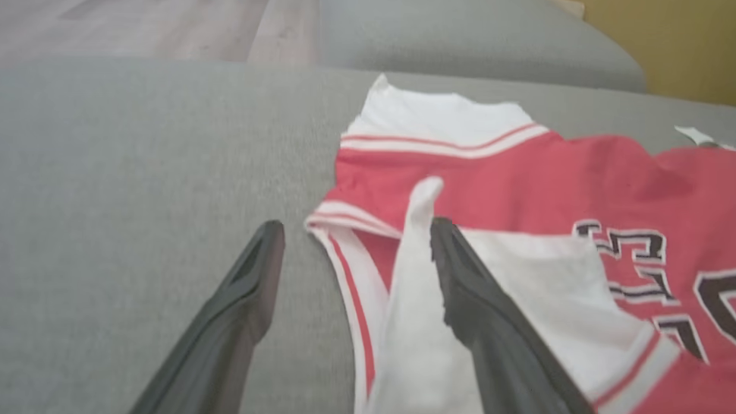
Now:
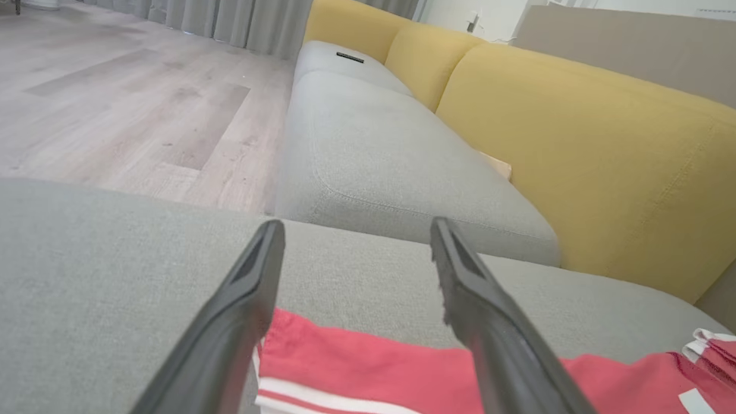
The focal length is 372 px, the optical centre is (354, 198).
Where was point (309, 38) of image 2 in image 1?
out of view
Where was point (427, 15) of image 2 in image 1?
out of view
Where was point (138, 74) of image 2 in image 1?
out of view
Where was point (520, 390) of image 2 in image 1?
on the gripper
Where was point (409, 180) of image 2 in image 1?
[466, 24]
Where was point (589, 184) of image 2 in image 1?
[684, 3]
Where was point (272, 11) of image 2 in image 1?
out of view
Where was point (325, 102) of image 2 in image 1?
out of view
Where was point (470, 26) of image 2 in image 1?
out of view
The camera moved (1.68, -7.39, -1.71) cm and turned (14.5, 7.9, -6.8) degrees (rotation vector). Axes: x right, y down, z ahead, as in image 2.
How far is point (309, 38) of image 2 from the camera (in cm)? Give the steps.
Match in image 1: out of view, so can't triangulate
Estimated depth ~ 279.2 cm
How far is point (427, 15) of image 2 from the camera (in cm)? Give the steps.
Match in image 1: out of view, so can't triangulate
Estimated depth ~ 310.2 cm
